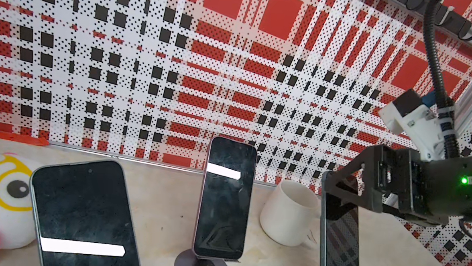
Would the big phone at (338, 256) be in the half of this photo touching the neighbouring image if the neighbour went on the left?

no

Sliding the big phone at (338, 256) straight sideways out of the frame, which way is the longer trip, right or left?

left

